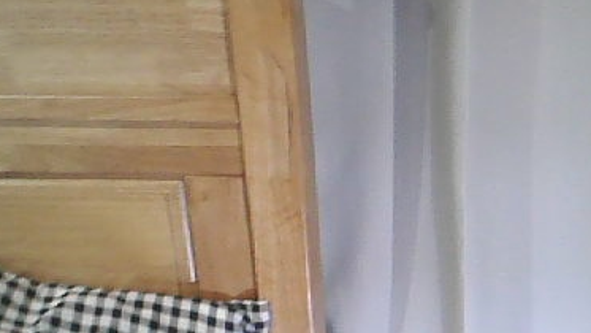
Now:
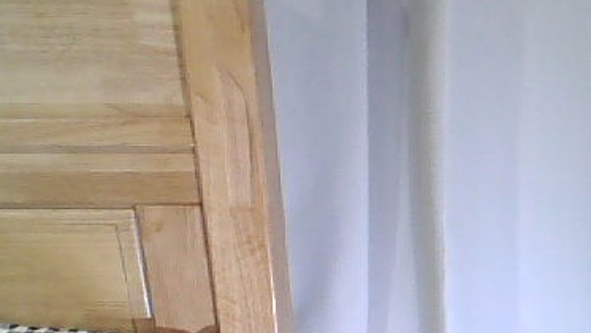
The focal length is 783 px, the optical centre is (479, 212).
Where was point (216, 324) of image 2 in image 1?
[254, 287]
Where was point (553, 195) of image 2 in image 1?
[565, 174]
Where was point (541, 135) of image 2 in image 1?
[554, 118]
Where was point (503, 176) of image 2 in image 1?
[518, 156]
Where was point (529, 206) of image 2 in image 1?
[543, 184]
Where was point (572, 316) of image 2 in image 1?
[582, 287]
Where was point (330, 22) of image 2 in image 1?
[360, 12]
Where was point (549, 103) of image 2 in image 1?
[561, 88]
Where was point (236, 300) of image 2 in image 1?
[274, 265]
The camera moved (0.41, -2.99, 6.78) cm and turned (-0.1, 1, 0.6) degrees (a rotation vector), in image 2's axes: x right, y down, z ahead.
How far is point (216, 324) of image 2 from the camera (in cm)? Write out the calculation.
Same point in image 1: (254, 287)
Lens distortion: small
With the camera's turn undone = (254, 287) rotated by (0.1, -1, -0.6) degrees = (240, 288)
Shift in y = 288 - 324 = -36 px
Pixels from centre = 288 - 212 = 76 px
Depth = (focal length · move down - pixels from centre · move ahead) / shift = (783 · (-2.99) - 76 · 6.78) / (-36) = (-2341.17 - 515.28) / (-36) = -2856.45 / (-36) = 79.3 cm
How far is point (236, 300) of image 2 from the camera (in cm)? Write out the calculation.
Same point in image 1: (274, 265)
Lens distortion: small
With the camera's turn undone = (274, 265) rotated by (0.1, -1, -0.6) degrees = (260, 266)
Shift in y = 266 - 300 = -34 px
Pixels from centre = 266 - 212 = 54 px
Depth = (focal length · move down - pixels from centre · move ahead) / shift = (783 · (-2.99) - 54 · 6.78) / (-34) = (-2341.17 - 366.12) / (-34) = -2707.29 / (-34) = 79.6 cm
